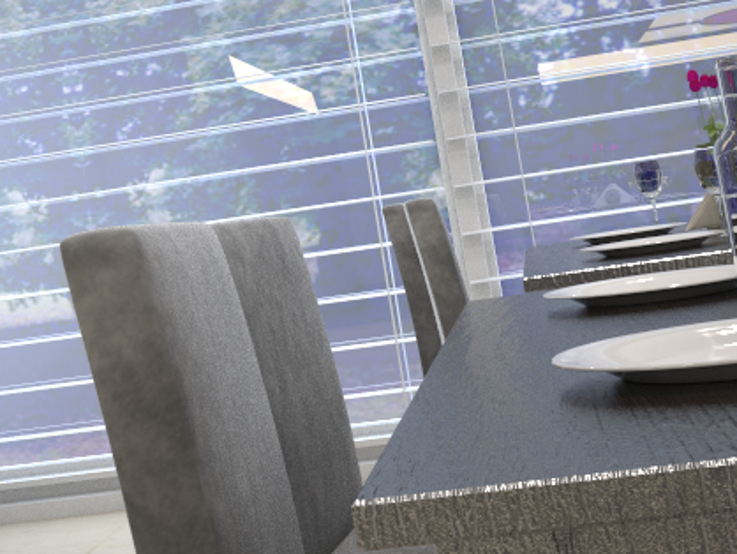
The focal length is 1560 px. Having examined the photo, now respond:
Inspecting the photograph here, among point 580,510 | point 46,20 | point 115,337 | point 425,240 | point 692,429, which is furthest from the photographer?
point 46,20

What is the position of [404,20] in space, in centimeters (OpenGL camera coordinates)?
(11, 78, -474)

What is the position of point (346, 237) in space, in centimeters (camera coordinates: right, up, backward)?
(-7, 12, -480)

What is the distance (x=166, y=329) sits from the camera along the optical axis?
802mm

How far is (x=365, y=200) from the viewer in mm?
4663

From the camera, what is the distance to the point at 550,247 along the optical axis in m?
3.12

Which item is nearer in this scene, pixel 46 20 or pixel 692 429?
pixel 692 429

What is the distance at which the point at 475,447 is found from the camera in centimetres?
76

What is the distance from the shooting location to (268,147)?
4802 millimetres

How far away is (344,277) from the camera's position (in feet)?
15.7

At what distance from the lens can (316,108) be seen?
4.78 m

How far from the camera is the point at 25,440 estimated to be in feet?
16.2

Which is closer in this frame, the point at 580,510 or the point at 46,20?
the point at 580,510

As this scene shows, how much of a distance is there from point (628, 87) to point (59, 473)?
6.81 ft

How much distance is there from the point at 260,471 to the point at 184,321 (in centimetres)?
15

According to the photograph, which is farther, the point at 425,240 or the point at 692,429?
the point at 425,240

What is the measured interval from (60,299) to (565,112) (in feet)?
5.43

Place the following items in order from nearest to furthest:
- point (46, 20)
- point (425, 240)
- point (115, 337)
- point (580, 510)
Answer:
1. point (580, 510)
2. point (115, 337)
3. point (425, 240)
4. point (46, 20)

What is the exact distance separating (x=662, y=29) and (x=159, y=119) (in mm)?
1547

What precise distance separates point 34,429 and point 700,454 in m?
4.44

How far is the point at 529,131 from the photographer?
472cm

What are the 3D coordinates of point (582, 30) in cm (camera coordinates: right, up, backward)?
(64, 73, -469)

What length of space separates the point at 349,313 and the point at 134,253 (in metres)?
4.01
